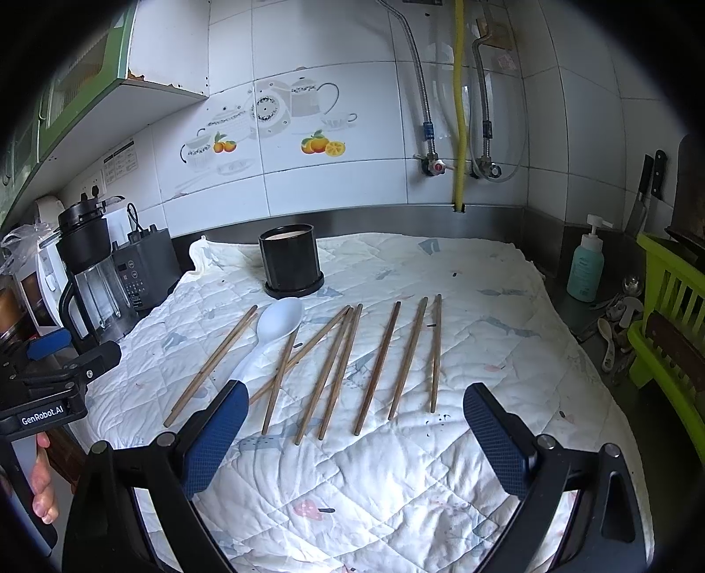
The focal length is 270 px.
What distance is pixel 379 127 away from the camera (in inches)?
20.12

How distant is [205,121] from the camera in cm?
48.8

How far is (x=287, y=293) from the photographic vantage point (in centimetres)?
46.8

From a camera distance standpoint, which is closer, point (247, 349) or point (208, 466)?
point (208, 466)

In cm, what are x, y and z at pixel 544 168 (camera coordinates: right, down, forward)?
(44.7, -31.9, 45.7)

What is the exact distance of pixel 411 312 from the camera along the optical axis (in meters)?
0.40

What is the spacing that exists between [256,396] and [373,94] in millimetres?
623

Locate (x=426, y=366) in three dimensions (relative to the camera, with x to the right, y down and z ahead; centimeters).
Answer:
(8.2, 6.9, 29.4)

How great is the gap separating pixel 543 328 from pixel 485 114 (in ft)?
1.55

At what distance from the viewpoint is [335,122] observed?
0.51 meters

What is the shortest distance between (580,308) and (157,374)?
70.8 centimetres

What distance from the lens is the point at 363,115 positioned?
0.50 metres

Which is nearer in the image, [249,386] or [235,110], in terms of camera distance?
[249,386]

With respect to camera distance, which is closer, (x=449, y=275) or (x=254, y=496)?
(x=254, y=496)

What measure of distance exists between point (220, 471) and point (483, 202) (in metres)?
0.71

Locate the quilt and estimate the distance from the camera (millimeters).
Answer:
[484,353], 297 millimeters

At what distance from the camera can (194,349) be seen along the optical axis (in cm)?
35.7

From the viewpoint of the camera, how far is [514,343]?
1.002 ft
